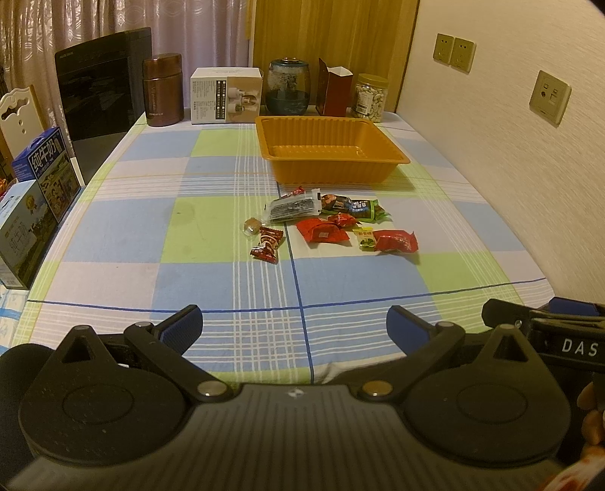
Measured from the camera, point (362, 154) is 24.3 inches away.
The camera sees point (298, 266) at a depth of 14.3 inches.
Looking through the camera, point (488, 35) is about 16.2 inches away.
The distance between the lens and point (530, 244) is 16.6 inches.
